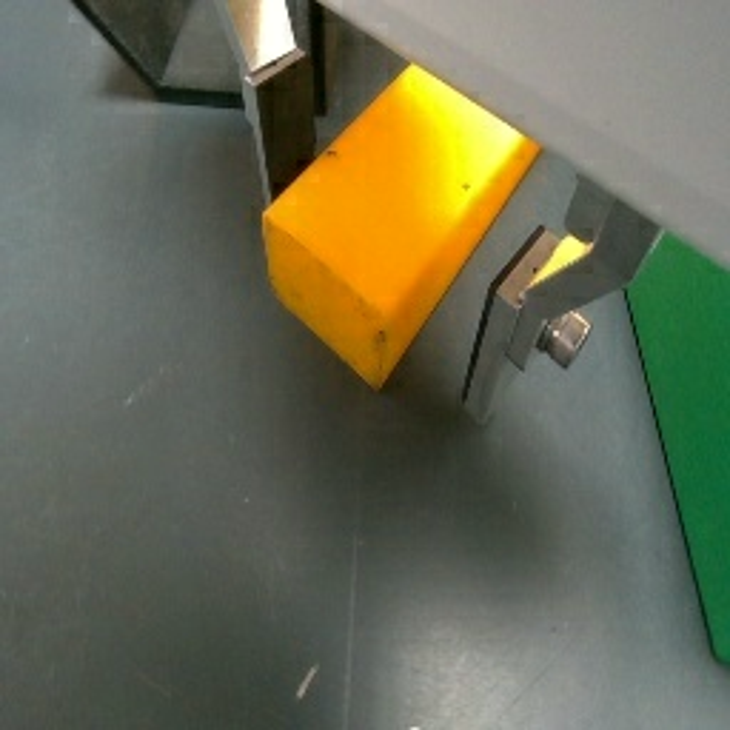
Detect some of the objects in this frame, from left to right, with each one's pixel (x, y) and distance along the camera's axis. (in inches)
1. yellow block: [372, 235]; 5.3 in
2. green board: [680, 300]; 5.6 in

